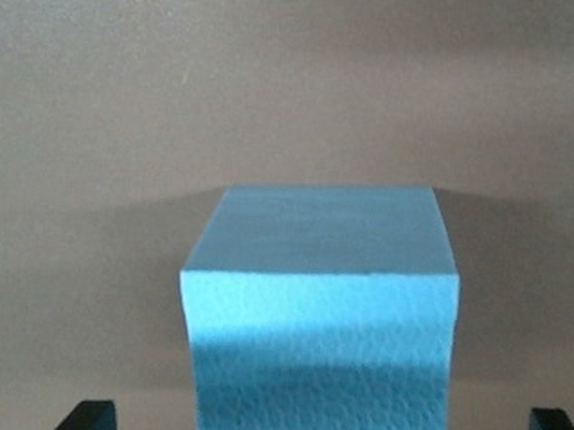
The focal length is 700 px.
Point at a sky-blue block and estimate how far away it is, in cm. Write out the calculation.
Pixel: (319, 288)
Opposite edges: (189, 343), (450, 345)
Size in pixels = sqrt((450 - 189)**2 + (345 - 343)**2) = 261 px
Physical size ~ 5.5 cm
Distance from the camera = focal length * physical size / size in pixels = 700 * 5.5 / 261 = 14.8 cm
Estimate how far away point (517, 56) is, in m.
0.193
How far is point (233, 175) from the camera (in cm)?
20.1
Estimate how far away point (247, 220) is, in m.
0.174
